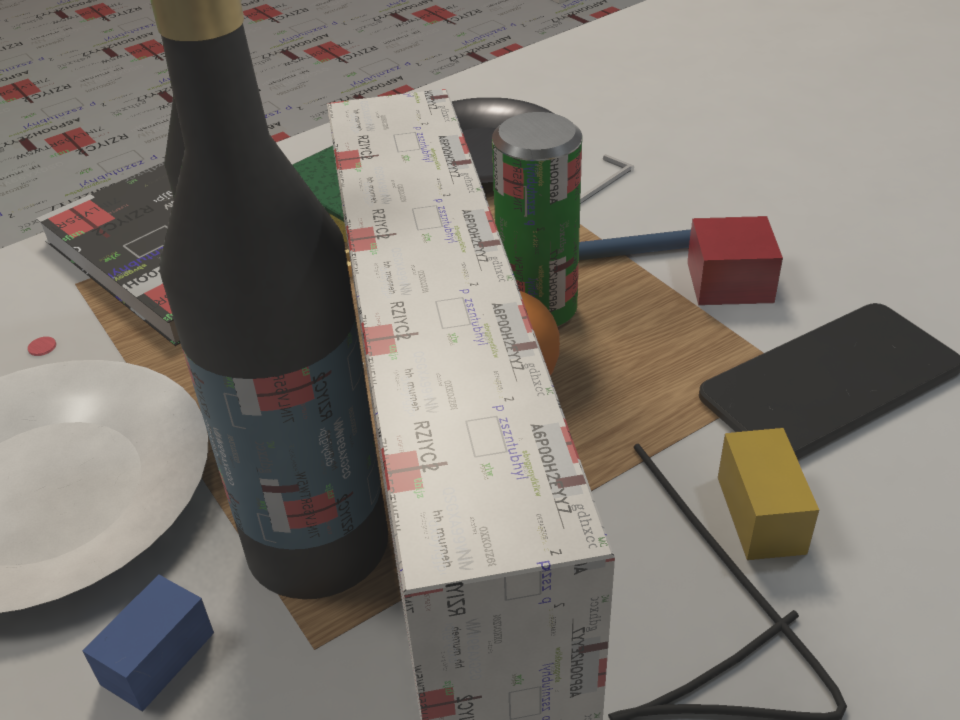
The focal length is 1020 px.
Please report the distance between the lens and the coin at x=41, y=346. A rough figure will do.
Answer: about 68 centimeters
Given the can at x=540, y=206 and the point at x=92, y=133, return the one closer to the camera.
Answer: the can at x=540, y=206
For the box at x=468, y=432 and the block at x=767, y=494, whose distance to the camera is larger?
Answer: the block
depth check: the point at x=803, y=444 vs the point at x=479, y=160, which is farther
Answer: the point at x=479, y=160
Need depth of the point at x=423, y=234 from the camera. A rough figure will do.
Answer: about 38 centimeters
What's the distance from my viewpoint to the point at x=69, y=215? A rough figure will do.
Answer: about 76 centimeters
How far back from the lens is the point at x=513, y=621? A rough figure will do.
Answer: about 28 centimeters
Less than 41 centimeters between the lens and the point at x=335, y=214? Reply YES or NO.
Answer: NO
